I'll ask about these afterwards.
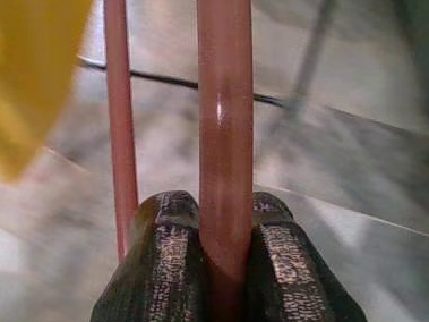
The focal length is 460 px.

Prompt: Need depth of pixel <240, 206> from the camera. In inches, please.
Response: approximately 2.9 inches

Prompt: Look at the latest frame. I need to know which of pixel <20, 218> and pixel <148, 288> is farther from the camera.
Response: pixel <20, 218>

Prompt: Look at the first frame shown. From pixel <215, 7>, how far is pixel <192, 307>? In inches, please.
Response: approximately 1.8 inches

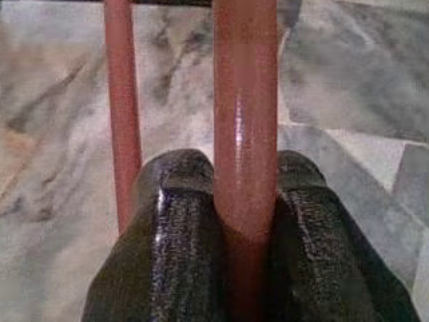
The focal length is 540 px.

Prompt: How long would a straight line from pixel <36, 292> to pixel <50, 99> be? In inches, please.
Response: approximately 13.1 inches

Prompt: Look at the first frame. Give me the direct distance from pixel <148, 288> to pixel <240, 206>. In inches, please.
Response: approximately 0.8 inches

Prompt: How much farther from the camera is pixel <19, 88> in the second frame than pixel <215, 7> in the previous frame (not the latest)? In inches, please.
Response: 33.3 inches

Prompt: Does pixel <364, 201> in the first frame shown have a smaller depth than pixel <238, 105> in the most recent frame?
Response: no

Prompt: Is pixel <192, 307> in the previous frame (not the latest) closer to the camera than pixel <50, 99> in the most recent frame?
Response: yes

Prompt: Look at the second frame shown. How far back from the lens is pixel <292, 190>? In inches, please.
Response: approximately 3.0 inches

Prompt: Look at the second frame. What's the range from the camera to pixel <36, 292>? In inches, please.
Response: approximately 30.0 inches

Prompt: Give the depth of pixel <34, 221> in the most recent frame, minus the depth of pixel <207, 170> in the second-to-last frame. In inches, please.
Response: 28.9 inches

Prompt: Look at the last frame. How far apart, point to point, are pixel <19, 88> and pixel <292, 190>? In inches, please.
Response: approximately 36.3 inches

